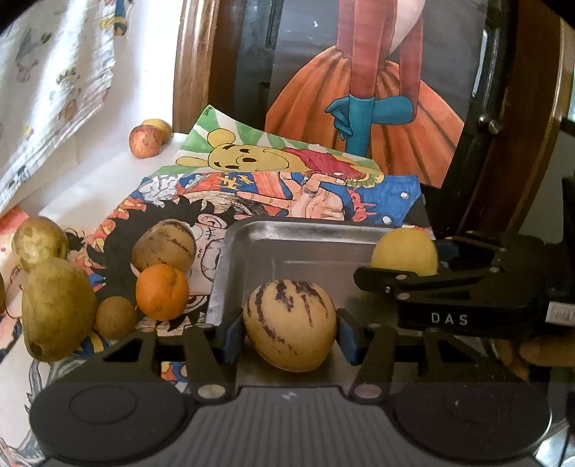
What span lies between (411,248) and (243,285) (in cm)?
12.9

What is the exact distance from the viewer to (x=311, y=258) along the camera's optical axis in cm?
23.6

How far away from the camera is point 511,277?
0.116m

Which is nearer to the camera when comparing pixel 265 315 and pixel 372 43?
pixel 265 315

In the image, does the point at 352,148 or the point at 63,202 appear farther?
the point at 352,148

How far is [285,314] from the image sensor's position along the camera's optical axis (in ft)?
0.395

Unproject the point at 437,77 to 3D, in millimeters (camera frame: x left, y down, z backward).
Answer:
(-425, -492, -559)

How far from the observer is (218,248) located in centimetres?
23.4

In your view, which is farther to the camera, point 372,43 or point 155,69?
point 372,43

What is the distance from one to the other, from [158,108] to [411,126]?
66.5cm

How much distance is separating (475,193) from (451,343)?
0.924m

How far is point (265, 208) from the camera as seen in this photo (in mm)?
293

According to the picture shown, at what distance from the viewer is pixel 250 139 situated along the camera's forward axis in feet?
1.604

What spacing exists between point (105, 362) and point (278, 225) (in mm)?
209

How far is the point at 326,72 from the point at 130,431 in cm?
75.4

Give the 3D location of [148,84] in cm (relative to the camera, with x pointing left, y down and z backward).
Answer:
(29.1, -33.9, -41.5)

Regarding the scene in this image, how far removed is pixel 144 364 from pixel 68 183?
375 mm

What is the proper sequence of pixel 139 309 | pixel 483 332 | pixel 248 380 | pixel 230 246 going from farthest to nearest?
pixel 230 246 > pixel 139 309 > pixel 248 380 > pixel 483 332

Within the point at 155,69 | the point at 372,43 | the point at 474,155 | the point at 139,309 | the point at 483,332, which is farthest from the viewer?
the point at 474,155

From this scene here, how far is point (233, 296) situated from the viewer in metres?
0.181

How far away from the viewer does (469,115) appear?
612mm

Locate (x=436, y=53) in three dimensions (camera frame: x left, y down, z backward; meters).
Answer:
(-0.413, -0.552, -0.514)

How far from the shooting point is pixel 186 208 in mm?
280
